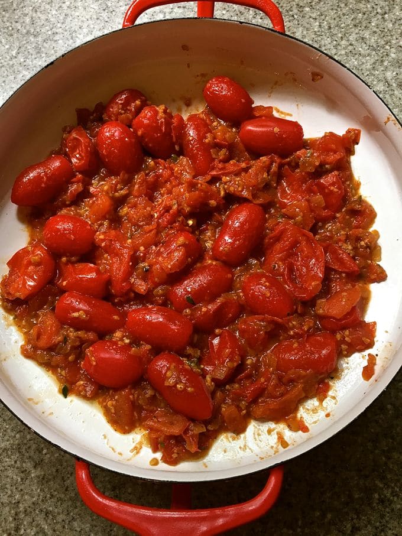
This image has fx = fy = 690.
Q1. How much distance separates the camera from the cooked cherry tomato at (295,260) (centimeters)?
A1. I'd estimate 46 centimeters.

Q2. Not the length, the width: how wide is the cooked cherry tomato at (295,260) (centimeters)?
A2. Something like 4 centimeters.

